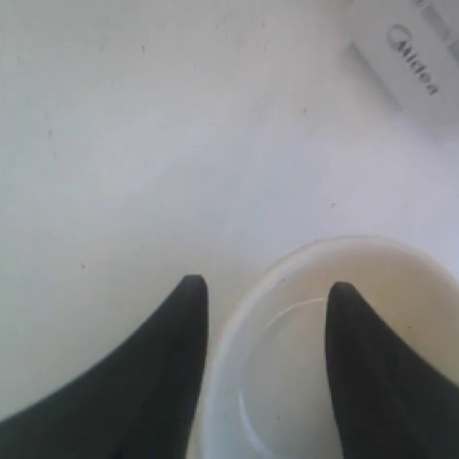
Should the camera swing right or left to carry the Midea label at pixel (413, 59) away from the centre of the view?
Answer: left
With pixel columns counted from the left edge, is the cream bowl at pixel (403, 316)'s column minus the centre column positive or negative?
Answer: positive
